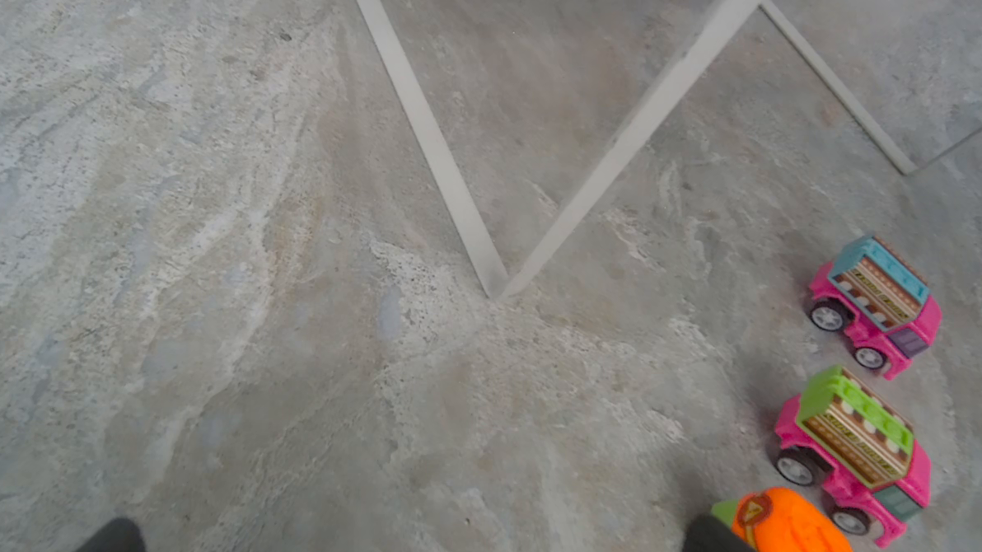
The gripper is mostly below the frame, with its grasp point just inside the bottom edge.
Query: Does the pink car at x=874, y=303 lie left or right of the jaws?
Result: right
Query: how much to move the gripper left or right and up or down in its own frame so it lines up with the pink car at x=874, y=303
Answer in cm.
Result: right: 19.3; down: 4.3
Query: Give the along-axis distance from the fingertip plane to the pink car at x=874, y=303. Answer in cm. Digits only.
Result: 12.9
